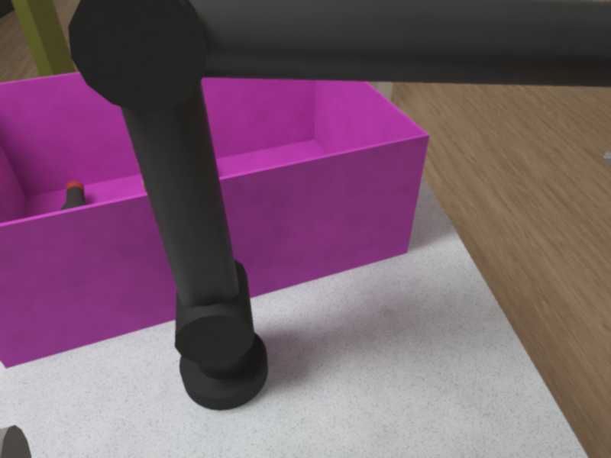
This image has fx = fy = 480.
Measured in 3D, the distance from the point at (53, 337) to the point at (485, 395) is 21.9 inches.
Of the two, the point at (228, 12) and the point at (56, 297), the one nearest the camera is the point at (228, 12).
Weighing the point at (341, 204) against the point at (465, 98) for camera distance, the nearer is the point at (341, 204).
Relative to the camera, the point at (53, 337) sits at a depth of 24.3 inches.
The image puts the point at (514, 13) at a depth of 13.4 inches.
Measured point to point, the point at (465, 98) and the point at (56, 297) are 102.2 inches apart.
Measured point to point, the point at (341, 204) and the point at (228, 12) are 15.0 inches apart.
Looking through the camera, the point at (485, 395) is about 23.3 inches away.
